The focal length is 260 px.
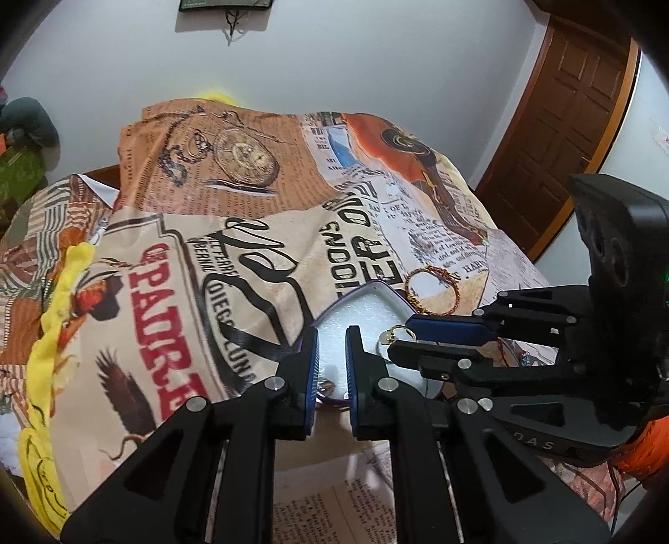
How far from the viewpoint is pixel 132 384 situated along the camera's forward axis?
0.381ft

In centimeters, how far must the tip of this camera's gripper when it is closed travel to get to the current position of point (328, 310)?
4.9

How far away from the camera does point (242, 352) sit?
16.2cm

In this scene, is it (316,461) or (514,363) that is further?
(514,363)

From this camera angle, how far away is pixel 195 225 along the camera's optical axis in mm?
307

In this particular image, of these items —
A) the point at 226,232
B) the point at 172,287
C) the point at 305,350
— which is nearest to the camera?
the point at 305,350

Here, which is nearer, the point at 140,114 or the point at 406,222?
the point at 406,222

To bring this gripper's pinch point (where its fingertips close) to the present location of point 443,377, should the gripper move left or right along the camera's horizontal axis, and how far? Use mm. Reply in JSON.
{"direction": "right", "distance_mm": 56}

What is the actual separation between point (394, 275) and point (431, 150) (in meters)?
0.54

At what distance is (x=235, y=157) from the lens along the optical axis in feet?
1.23

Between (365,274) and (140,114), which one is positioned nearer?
(365,274)

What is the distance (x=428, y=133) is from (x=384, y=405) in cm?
183.4

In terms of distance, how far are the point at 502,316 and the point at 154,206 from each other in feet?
1.32

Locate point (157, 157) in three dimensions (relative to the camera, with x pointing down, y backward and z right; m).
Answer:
(-0.166, -0.288, -0.265)

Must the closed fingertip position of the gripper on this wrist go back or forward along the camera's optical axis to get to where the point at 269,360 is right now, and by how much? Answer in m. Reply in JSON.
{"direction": "forward", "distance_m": 0.038}

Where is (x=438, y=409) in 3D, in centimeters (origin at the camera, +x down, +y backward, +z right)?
(4.4, -6.8, 3.3)

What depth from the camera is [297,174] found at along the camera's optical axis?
1.528 feet

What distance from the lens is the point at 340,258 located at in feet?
0.79

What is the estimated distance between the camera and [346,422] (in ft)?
0.50

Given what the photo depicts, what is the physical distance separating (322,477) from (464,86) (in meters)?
1.97

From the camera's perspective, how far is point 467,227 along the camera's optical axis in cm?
42.8

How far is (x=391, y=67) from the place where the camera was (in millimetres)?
1060

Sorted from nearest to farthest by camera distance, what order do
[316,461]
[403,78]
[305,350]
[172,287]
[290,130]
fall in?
[305,350]
[316,461]
[172,287]
[290,130]
[403,78]

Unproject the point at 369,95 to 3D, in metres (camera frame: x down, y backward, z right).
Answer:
(-0.961, -1.177, 0.191)

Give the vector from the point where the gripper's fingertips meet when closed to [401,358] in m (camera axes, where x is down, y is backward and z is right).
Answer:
(0.016, -0.009, 0.039)

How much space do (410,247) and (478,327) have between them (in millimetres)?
164

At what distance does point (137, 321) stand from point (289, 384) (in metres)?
0.14
